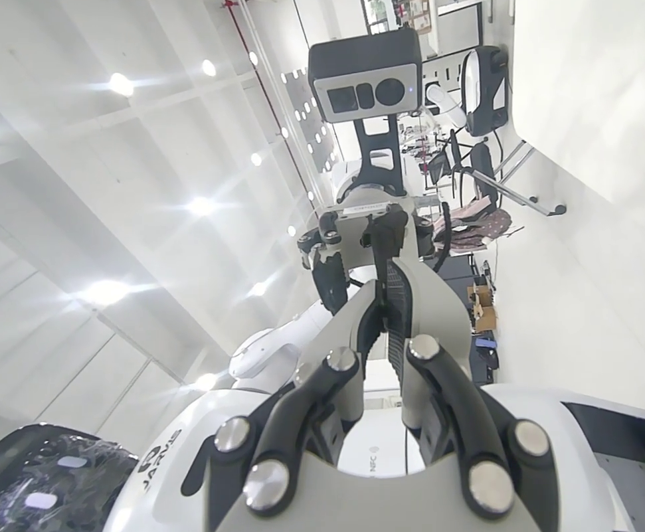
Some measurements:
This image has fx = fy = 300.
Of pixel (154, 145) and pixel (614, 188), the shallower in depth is pixel (614, 188).
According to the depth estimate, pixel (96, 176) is 4.40 m from the camera.
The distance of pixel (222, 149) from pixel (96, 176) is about 2.05 m.
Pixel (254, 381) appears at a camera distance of 0.58 m.
